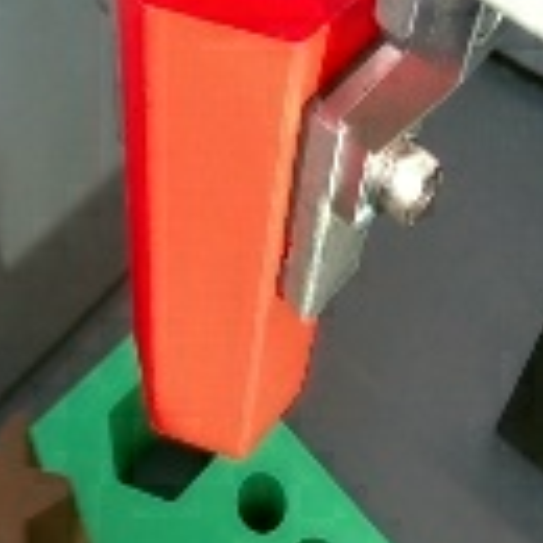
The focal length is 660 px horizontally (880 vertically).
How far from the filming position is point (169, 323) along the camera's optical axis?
150mm

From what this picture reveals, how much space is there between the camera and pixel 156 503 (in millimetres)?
282

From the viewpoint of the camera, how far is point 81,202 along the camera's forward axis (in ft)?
1.258

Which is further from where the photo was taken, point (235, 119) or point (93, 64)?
point (93, 64)

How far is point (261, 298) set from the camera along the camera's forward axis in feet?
0.469

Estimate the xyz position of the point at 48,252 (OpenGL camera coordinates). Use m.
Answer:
(-0.130, 0.008, -0.369)

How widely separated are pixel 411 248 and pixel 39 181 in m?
0.234

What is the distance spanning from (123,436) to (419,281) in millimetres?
201

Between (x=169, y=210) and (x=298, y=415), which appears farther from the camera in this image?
(x=298, y=415)

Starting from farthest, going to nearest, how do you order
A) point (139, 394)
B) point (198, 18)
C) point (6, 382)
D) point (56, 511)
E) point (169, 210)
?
point (6, 382) → point (139, 394) → point (56, 511) → point (169, 210) → point (198, 18)

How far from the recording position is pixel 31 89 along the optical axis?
0.367 m

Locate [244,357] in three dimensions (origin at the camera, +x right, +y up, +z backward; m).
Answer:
(-0.006, -0.015, -0.150)

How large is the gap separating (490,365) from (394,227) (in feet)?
0.303

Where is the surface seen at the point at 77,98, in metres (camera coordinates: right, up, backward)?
(-0.116, 0.078, -0.384)

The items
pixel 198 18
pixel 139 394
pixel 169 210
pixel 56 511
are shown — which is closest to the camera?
pixel 198 18

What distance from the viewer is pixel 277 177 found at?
5.07 inches

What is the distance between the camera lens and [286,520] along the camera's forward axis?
282 mm

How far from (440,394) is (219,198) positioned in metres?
0.277

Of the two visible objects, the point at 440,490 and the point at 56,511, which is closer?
the point at 56,511

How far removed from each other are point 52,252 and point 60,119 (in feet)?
0.195

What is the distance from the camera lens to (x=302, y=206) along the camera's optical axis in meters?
0.127

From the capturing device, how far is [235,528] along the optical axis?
10.97 inches

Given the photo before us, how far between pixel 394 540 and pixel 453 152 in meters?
0.232
